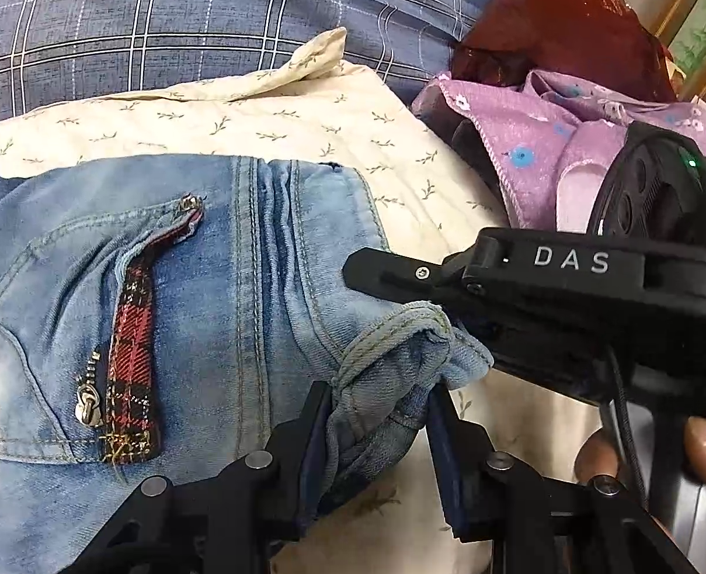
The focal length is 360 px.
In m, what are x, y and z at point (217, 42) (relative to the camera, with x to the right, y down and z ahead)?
(-0.142, -0.247, 0.289)

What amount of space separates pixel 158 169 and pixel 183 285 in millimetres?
62

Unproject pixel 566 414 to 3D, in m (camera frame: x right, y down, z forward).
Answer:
(0.119, 0.071, 0.169)

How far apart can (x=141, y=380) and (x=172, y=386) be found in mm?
11

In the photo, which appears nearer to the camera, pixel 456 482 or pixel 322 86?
pixel 456 482

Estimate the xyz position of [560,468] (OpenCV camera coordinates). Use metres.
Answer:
(0.106, 0.094, 0.149)

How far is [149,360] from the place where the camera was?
110 millimetres

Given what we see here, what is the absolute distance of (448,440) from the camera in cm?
8.5

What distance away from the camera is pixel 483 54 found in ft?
1.366

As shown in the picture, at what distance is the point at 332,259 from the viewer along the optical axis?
0.453 ft

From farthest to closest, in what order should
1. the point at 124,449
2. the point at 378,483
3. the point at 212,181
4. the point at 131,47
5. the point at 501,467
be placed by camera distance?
the point at 131,47 > the point at 212,181 > the point at 378,483 > the point at 124,449 > the point at 501,467

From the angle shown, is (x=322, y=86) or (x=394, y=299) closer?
(x=394, y=299)

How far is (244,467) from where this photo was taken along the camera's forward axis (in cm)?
7.3

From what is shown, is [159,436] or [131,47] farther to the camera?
[131,47]

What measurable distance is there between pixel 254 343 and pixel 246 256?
0.035 meters

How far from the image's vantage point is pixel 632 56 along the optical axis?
0.313 m

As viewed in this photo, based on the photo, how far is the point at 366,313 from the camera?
0.403 feet

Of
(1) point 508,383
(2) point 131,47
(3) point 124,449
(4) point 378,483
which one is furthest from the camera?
(2) point 131,47

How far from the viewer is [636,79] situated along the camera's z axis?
13.26 inches

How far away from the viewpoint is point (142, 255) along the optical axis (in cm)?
12.1

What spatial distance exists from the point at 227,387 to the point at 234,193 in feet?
0.268

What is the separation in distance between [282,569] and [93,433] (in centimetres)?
8.1

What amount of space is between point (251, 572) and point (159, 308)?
0.100 m
